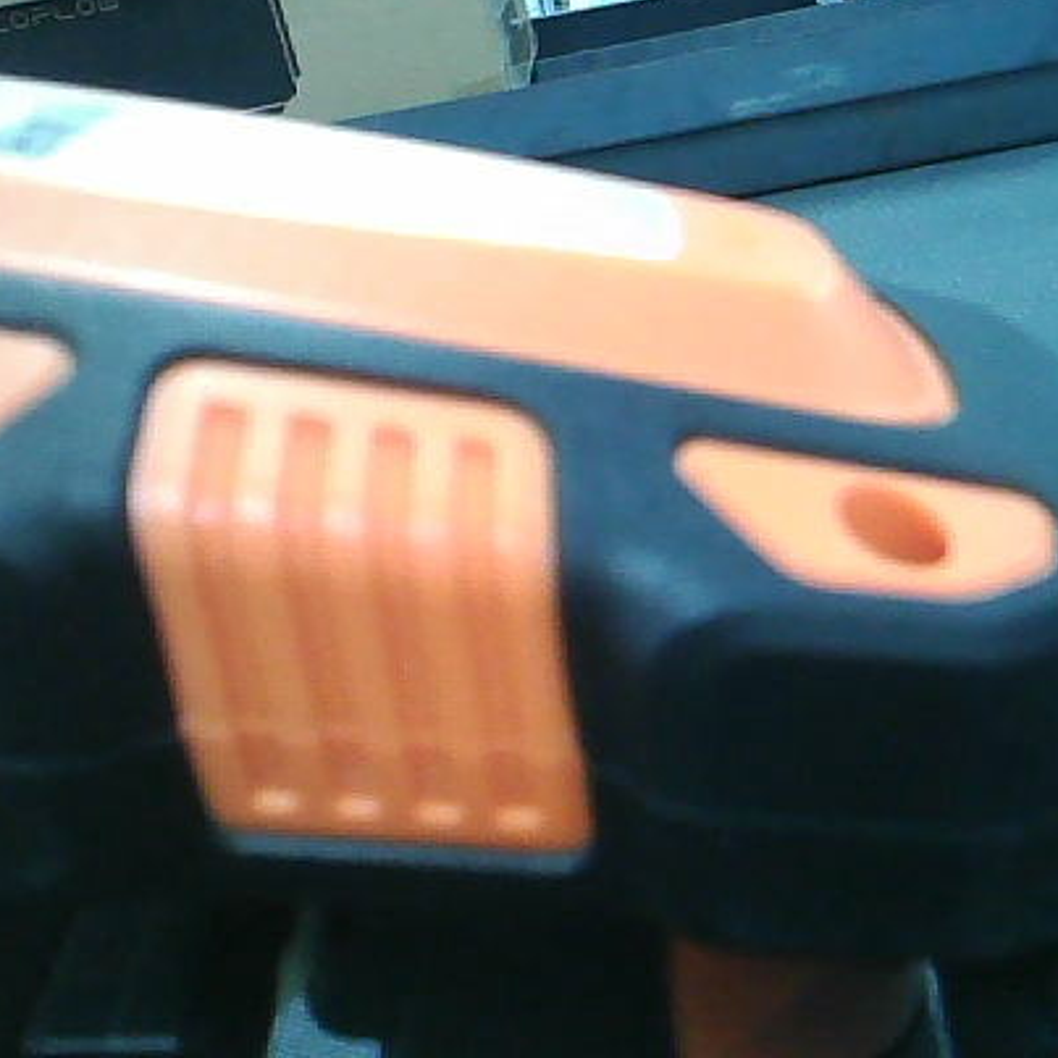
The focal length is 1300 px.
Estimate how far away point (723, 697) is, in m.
0.061
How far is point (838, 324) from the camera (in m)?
0.078
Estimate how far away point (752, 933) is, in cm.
6.6
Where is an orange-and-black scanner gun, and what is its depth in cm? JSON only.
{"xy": [332, 518], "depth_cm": 6.1}
